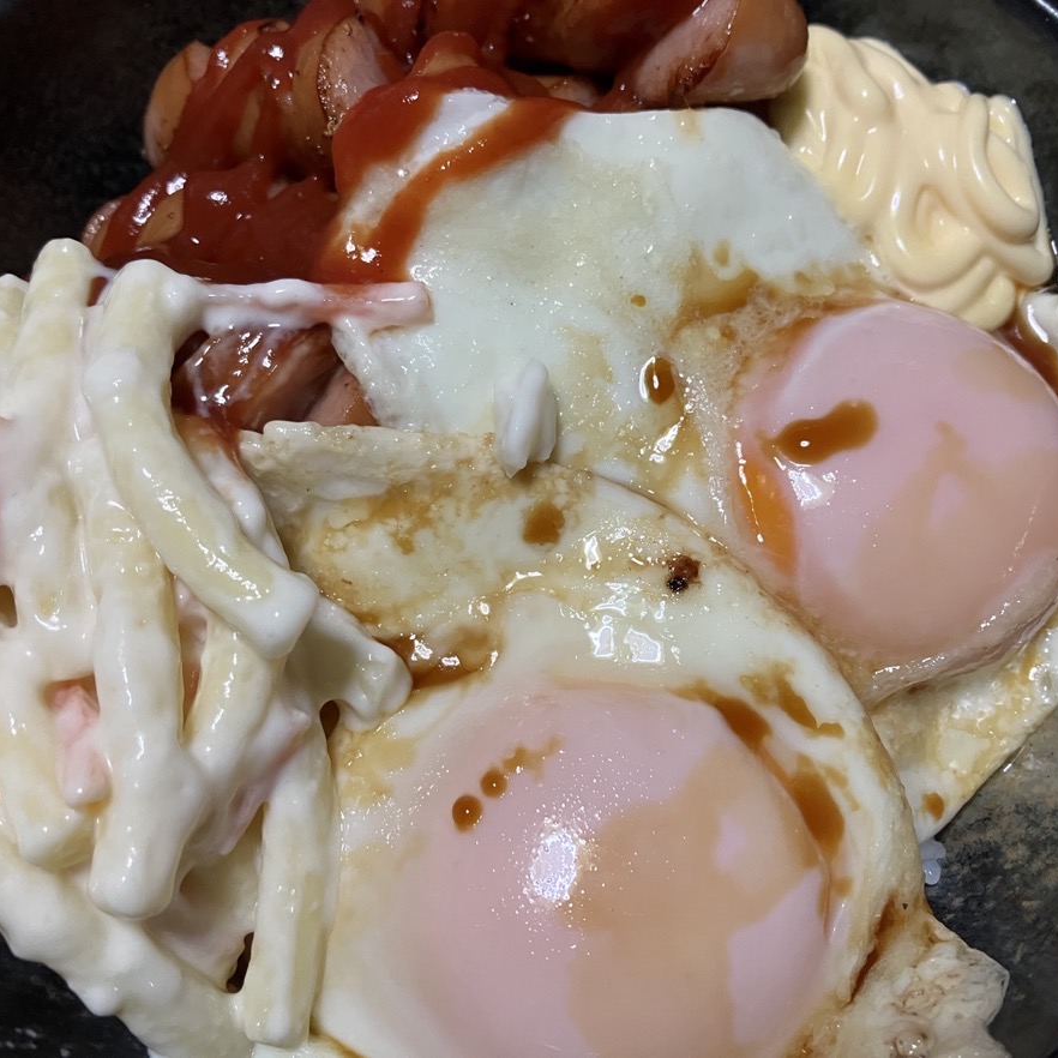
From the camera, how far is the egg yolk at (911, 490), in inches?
Estimated at 6.1 in.
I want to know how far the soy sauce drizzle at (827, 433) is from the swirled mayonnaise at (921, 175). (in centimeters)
About 3.9 cm.
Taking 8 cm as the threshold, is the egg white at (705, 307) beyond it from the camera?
yes
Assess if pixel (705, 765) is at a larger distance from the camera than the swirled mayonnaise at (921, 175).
no
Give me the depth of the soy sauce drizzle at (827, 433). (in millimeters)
It's roughly 155 mm from the lens.
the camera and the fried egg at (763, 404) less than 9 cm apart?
no
